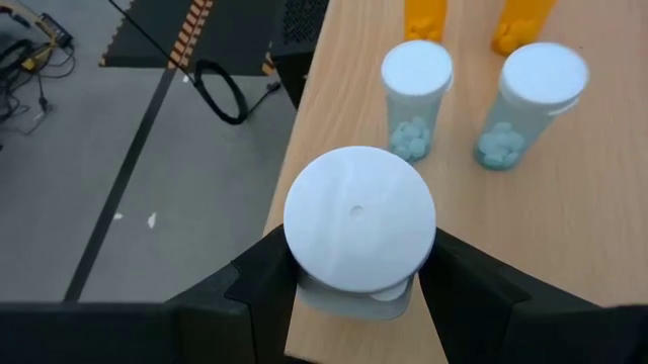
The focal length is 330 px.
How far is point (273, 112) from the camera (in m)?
1.415
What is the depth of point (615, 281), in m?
0.134
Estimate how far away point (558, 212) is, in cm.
14.8
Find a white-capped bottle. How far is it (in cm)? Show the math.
Position in the image: (358, 228)
Opposite edges: (285, 232), (435, 232)
Size in pixels = 435 - 285 = 150 px
Real size ≈ 3.7 cm
Depth = focal length × real size / size in pixels = 330 × 3.7 / 150 = 8.1 cm
